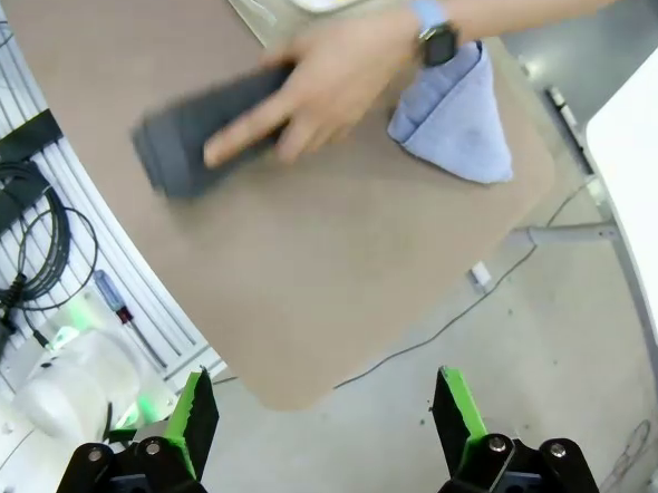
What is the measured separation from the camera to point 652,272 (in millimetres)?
710

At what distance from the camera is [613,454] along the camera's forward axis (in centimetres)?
193.4

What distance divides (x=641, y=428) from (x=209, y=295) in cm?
306.9

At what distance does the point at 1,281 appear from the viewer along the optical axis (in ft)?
1.690

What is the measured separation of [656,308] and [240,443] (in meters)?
1.395

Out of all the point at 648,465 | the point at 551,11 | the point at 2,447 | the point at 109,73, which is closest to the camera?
the point at 2,447

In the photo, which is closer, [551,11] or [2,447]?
[2,447]

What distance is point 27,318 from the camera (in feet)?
1.683

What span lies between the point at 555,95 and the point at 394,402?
5.400 feet

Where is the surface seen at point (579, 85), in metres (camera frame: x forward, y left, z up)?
(1.813, -1.374, 0.898)

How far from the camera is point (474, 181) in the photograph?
1.852 ft

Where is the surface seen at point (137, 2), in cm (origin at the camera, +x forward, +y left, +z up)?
(44.8, 26.4, 34.0)

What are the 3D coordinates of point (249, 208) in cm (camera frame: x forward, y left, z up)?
(48.4, 9.7, 4.7)

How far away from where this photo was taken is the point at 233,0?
0.462 meters

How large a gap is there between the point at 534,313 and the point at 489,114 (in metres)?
1.545

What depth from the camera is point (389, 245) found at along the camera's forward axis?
0.529m

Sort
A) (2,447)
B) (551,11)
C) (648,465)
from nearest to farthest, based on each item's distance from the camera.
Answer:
(2,447) < (551,11) < (648,465)

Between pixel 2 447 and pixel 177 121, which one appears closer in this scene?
pixel 2 447

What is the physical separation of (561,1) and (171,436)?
1.370 feet

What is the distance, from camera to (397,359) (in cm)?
151.7

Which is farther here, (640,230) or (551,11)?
(640,230)

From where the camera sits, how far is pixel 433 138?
485mm

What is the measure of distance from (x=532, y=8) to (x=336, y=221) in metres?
0.336
